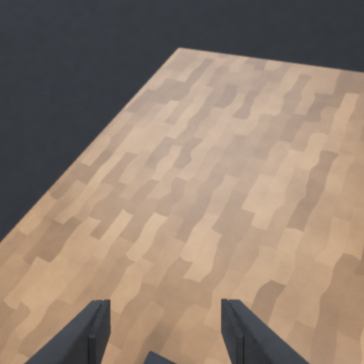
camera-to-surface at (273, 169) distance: 43.4 cm
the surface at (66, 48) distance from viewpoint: 230.4 cm
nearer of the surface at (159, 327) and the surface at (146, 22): the surface at (159, 327)
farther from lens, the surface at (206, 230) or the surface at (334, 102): the surface at (334, 102)
